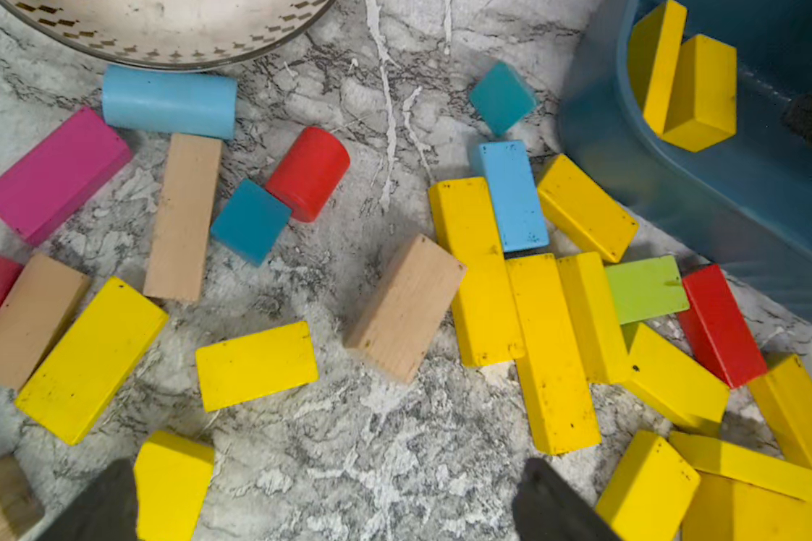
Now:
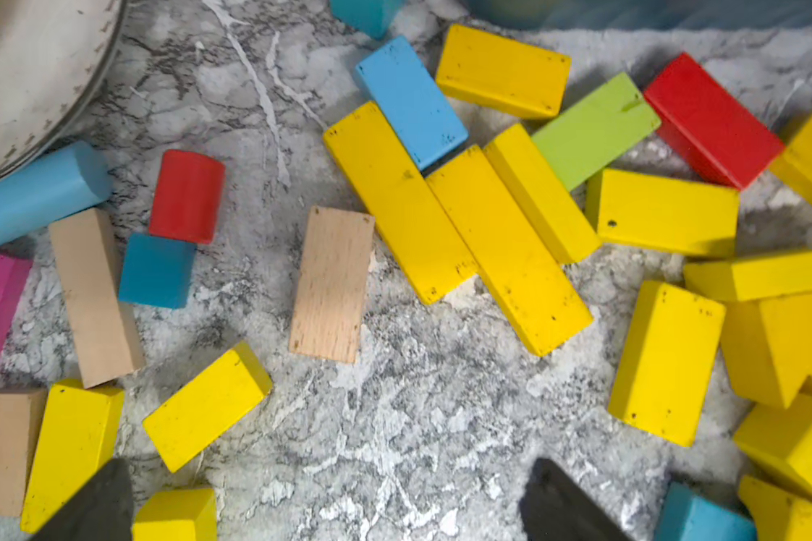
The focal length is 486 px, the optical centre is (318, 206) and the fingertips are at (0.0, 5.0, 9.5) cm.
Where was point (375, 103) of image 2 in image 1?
[485, 181]
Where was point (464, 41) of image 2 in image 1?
[567, 171]
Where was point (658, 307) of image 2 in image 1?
[651, 454]
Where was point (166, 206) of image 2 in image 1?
[290, 172]
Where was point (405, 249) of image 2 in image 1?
[471, 310]
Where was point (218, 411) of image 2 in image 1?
[270, 373]
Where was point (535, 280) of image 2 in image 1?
[566, 387]
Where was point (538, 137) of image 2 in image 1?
[607, 271]
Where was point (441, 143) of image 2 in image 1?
[527, 239]
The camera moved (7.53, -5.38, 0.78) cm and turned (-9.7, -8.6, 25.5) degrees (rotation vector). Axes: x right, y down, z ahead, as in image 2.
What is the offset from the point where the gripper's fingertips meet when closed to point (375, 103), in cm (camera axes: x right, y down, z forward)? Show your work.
In image 1: (485, 181)
Lens distortion: small
Without the rotation = (485, 181) rotated by (9.7, 8.6, -25.5) degrees = (528, 0)
Shift in x = 528 - 375 = 153 px
Pixels from centre = 528 - 318 = 210 px
Depth = (focal length * move right - pixels from centre * move ahead) / shift = (486 * 7.53 - 210 * 0.78) / 153 = (3659.58 - 163.8) / 153 = 3495.78 / 153 = 22.8 cm
Right of the camera: about 2.7 cm
Down from the camera: about -4.5 cm
From the fingertips = (right, down, depth) - fingertips = (2.7, -4.5, 22.8) - (0.0, 5.0, 9.5) = (2.7, -9.5, 13.3) cm
Between the fingers? no
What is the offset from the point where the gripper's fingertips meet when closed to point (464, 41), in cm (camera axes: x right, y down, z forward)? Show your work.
In image 1: (567, 171)
Lens distortion: small
Without the rotation = (567, 171) rotated by (9.7, 8.6, -25.5) degrees = (614, -56)
Shift in x = 614 - 464 = 150 px
Pixels from centre = 614 - 318 = 296 px
Depth = (focal length * move right - pixels from centre * move ahead) / shift = (486 * 7.53 - 296 * 0.78) / 150 = (3659.58 - 230.88) / 150 = 3428.7 / 150 = 22.9 cm
Right of the camera: about 6.9 cm
Down from the camera: about -7.3 cm
From the fingertips = (right, down, depth) - fingertips = (6.9, -7.3, 22.9) - (0.0, 5.0, 9.5) = (6.9, -12.3, 13.4) cm
Between the fingers? no
